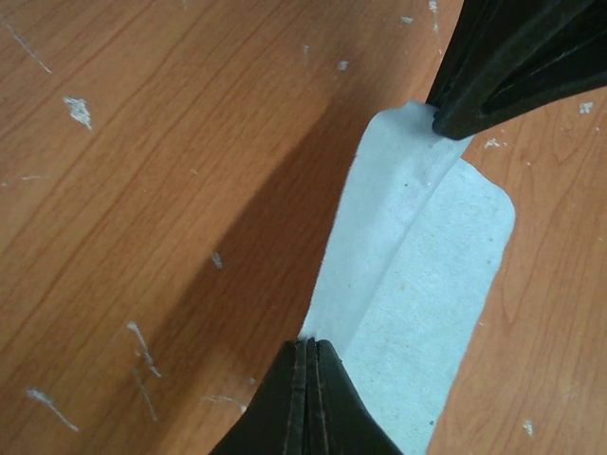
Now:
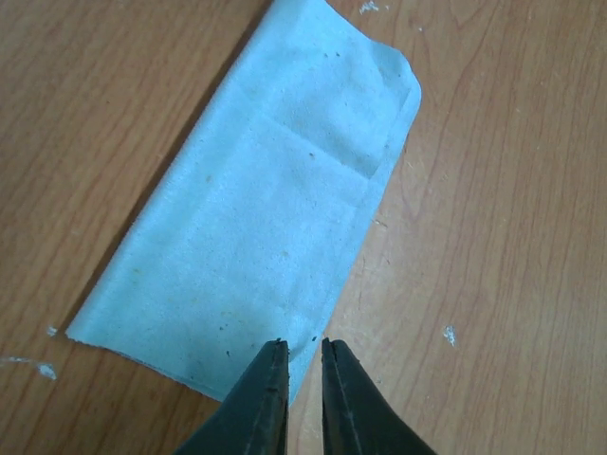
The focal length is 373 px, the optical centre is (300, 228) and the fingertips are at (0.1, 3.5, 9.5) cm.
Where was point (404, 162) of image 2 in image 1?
[506, 276]
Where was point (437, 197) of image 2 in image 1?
[529, 308]
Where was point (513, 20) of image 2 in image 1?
[603, 160]
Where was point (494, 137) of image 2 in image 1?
[578, 261]
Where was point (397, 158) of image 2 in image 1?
[496, 272]
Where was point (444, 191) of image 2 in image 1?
[535, 303]
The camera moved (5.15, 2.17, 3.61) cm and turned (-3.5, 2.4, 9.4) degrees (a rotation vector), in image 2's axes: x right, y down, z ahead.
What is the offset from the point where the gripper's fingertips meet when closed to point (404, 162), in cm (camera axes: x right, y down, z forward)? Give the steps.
Match in image 1: (506, 276)
Lens distortion: small
Corrected for the turn = (506, 276) rotated by (3.5, -2.4, -9.4) degrees = (489, 220)
Parallax in x = 489 - 404 = 85 px
Pixels from centre = 489 - 300 = 189 px
Depth = (focal length * move right - pixels from centre * move ahead) / parallax = (373 * 5.15 - 189 * 3.61) / 85 = (1920.95 - 682.29) / 85 = 1238.66 / 85 = 14.6 cm
Right of the camera = (x - centre x) * depth / focal length = (404 - 300) * 14.6 / 373 = 4.1 cm
Down from the camera = (y - centre y) * depth / focal length = (162 - 228) * 14.6 / 373 = -2.6 cm
From the fingertips = (right, down, depth) - fingertips = (4.1, -2.6, 14.6) - (0.1, 3.5, 9.5) = (4.0, -6.1, 5.1) cm
Between the fingers? no
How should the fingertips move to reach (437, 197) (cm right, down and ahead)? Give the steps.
Match in image 1: (529, 308)
Lens distortion: small
Corrected for the turn = (529, 308) rotated by (3.5, -2.4, -9.4) degrees = (514, 247)
Parallax in x = 514 - 437 = 77 px
Pixels from centre = 514 - 300 = 214 px
Depth = (focal length * move right - pixels from centre * move ahead) / parallax = (373 * 5.15 - 214 * 3.61) / 77 = (1920.95 - 772.54) / 77 = 1148.41 / 77 = 14.9 cm
Right of the camera = (x - centre x) * depth / focal length = (437 - 300) * 14.9 / 373 = 5.5 cm
Down from the camera = (y - centre y) * depth / focal length = (197 - 228) * 14.9 / 373 = -1.2 cm
From the fingertips = (right, down, depth) - fingertips = (5.5, -1.2, 14.9) - (0.1, 3.5, 9.5) = (5.4, -4.7, 5.4) cm
Between the fingers? no
